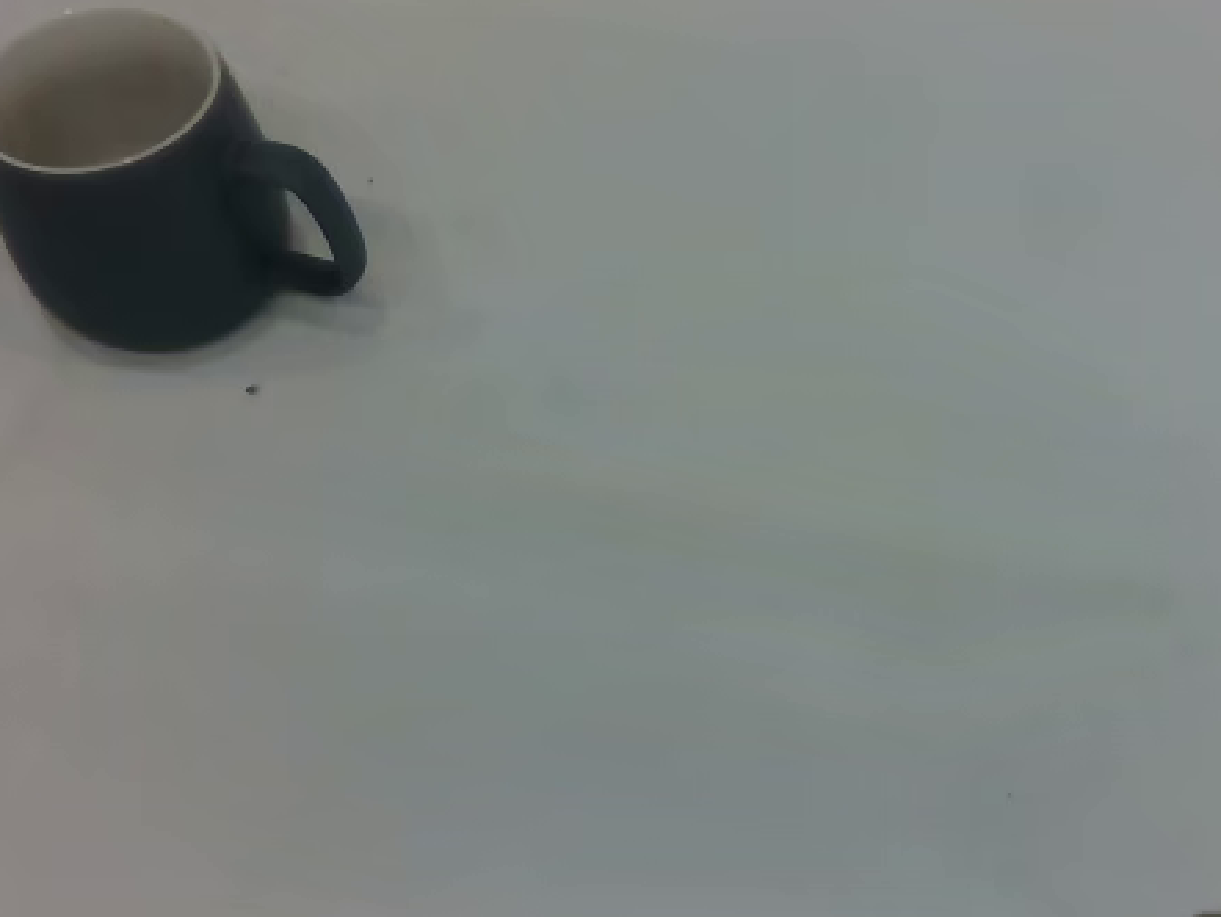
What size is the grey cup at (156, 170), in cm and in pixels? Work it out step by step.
Real size: about 10.8 cm
Edge pixels: (97, 12), (220, 337)
Size in pixels = sqrt((220 - 97)^2 + (337 - 12)^2) = 347 px
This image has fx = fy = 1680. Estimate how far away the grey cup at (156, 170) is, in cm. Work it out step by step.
Distance = focal length * real size / size in pixels = 1680 * 10.8 / 347 = 52.3 cm
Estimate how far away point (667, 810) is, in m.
0.494
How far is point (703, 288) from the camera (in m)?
0.596
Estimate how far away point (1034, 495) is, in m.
0.551
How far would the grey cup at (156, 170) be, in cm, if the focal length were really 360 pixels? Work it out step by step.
Distance = focal length * real size / size in pixels = 360 * 10.8 / 347 = 11.2 cm
